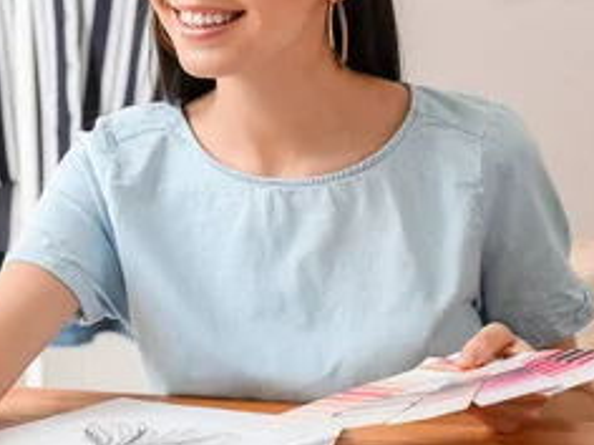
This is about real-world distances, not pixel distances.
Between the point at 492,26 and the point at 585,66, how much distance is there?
246mm

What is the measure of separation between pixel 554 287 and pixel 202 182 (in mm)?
340

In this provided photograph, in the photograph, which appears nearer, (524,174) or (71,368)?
(524,174)

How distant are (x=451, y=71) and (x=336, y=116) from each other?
7.59 ft

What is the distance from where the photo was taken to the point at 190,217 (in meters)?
1.90

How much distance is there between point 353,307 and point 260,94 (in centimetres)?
22

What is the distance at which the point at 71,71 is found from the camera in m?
3.12

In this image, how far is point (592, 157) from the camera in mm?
4363

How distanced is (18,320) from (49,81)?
1.39 meters

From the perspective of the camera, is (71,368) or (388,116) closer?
(388,116)

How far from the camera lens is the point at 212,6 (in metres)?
1.81

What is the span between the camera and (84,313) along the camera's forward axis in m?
1.89

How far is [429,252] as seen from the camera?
6.15ft

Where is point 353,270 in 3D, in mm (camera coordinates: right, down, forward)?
(51, 43, 1862)

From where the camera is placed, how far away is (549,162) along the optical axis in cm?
434

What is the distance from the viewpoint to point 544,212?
1.92m

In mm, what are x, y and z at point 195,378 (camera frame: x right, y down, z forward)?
(-93, 142, 1851)

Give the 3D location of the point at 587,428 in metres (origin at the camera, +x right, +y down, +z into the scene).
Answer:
(0.24, 0.17, 1.69)

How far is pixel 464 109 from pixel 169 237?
0.31 m

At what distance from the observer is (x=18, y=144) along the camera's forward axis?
10.3ft
